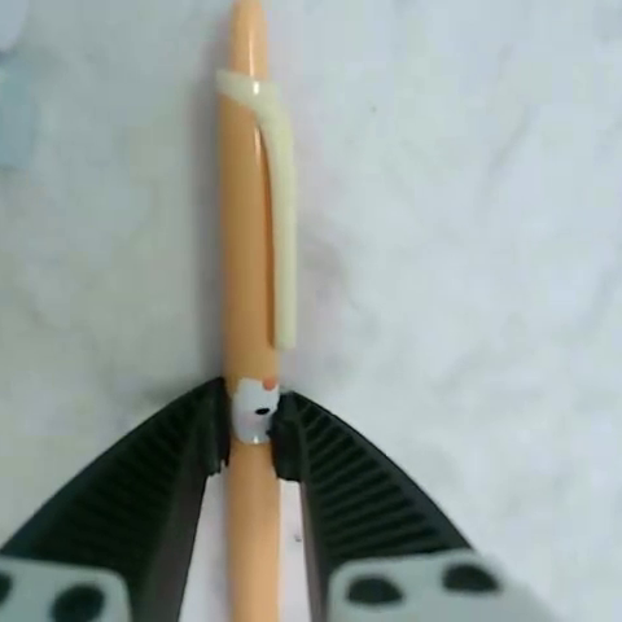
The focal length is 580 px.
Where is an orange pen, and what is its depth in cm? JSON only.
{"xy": [254, 136], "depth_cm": 11.5}
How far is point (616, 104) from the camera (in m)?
0.120
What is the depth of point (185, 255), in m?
0.126
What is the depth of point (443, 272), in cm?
12.9
